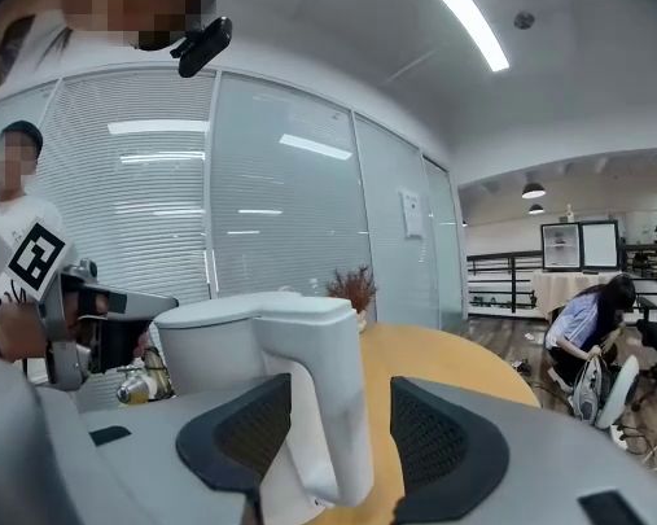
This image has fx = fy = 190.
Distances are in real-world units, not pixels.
| measured distance the spot at (433, 134) to the spot at (491, 176) | 1.05 m |
| which farther the spot at (406, 141) or the spot at (354, 171) | The spot at (406, 141) |
| 3D distance between the spot at (406, 141) and the spot at (354, 171) | 1.05 m |
| farther of the spot at (311, 117) and the spot at (491, 176) | The spot at (491, 176) |
| depth reading for the spot at (455, 215) | 2.58 m |
| lens-to-spot at (204, 153) distance | 0.88 m |
